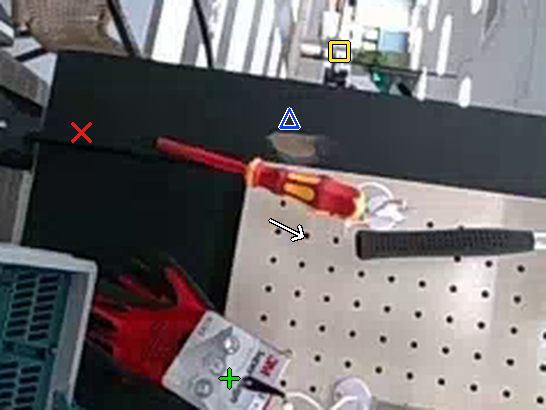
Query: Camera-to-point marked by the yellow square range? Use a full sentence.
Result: From the lens, the point marked by the yellow square is about 4748 mm away.
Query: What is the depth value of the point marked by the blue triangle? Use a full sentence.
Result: Looking through the camera, the point marked by the blue triangle is about 561 mm away.
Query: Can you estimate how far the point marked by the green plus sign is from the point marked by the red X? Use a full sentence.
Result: The real-world distance between the point marked by the red X and the point marked by the green plus sign is approximately 326 mm.
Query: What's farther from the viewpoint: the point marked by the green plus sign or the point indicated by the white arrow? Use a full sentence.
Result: Out of the point marked by the green plus sign and the point indicated by the white arrow, the one further from the camera is the point indicated by the white arrow.
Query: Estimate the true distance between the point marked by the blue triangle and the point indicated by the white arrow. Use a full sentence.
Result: The real-world distance between the point marked by the blue triangle and the point indicated by the white arrow is approximately 142 mm.
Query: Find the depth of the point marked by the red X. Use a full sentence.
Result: From the viewpoint of this photo, the point marked by the red X is 563 mm away.
